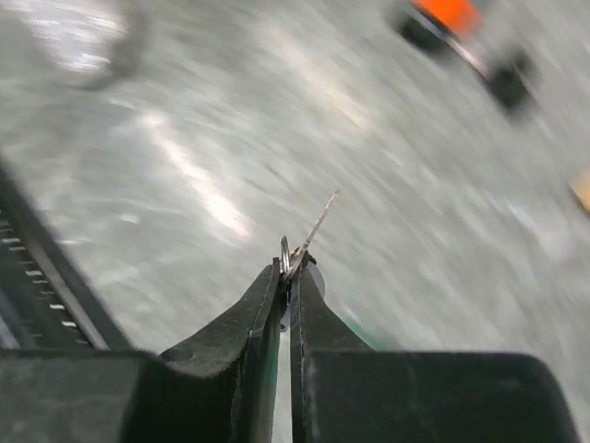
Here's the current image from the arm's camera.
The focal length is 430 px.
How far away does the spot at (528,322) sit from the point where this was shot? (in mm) It's about 311 mm away.
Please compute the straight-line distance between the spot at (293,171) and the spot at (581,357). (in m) Approximately 0.255 m.
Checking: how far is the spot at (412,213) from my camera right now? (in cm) Around 33.3 cm.
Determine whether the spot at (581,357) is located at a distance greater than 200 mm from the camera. Yes.
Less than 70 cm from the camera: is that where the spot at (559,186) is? Yes.
